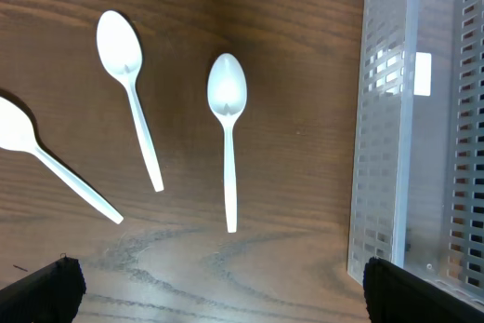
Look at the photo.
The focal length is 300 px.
1. How far do I shift left or right to line up with the utensil handle near [82, 189]? Answer in centimeters. Roughly is fine. Return JSON. Use signs: + is right.
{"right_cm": -13}
2. Tell me whether the spoon near [1, 121] is left or right of the end effector. Return JSON.
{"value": "left"}
3. In the approach direction, what's the distance between the fingertips and the spoon near [1, 121]? Answer in centimeters. Roughly is fine. Return JSON.
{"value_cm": 19}
